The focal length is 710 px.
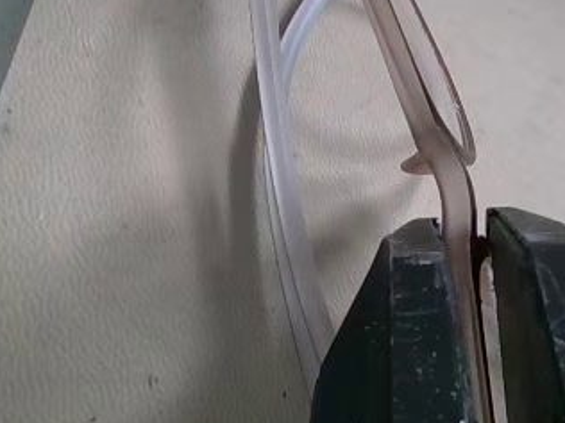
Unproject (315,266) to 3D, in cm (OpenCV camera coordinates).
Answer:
(0.6, 1.0, 12.9)

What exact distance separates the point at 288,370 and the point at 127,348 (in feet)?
0.088

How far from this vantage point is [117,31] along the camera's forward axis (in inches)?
5.40

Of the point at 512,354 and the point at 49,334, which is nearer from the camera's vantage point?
the point at 512,354

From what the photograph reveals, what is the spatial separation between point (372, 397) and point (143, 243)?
6.9 centimetres

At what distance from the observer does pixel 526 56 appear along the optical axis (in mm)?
173

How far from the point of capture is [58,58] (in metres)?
0.132

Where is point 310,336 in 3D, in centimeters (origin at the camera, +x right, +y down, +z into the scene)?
(0.5, 2.1, 12.3)

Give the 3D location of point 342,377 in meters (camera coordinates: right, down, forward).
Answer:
(0.006, 0.016, 0.068)

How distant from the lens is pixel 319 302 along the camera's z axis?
4.91 inches

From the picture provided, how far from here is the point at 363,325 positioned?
0.240ft

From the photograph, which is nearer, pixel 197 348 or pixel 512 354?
pixel 512 354

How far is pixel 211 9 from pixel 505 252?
87 millimetres

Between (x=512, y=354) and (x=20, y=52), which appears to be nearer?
(x=512, y=354)

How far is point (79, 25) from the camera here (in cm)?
13.5

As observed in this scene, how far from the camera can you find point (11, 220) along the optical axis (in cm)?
12.0

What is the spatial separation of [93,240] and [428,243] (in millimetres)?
62

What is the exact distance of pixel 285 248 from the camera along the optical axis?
0.127 metres

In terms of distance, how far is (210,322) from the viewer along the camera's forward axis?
125 millimetres

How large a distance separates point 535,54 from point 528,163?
0.115 ft

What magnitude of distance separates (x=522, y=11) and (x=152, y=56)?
0.332ft
